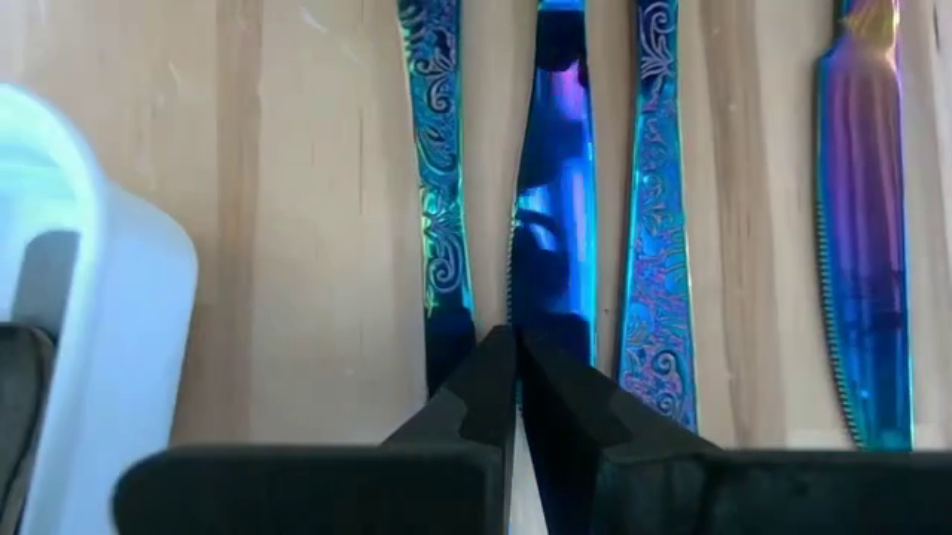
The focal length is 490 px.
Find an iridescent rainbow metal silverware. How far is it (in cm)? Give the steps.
Location: (860, 214)
Edges: (818, 227), (903, 224)
Size in pixels = √((903 - 818)² + (227 - 224)²) = 85 px
Actual size ≈ 2.1 cm
Distance = focal length × actual size / size in pixels = 490 × 2.1 / 85 = 12.1 cm
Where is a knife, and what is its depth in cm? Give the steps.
Location: (554, 245)
Edges: (518, 182), (594, 182)
Size in pixels = 594 - 518 = 76 px
Actual size ≈ 1.7 cm
Distance = focal length × actual size / size in pixels = 490 × 1.7 / 76 = 11.0 cm
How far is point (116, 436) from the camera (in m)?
0.078
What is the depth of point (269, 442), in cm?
10.7
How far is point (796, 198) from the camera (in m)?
0.116
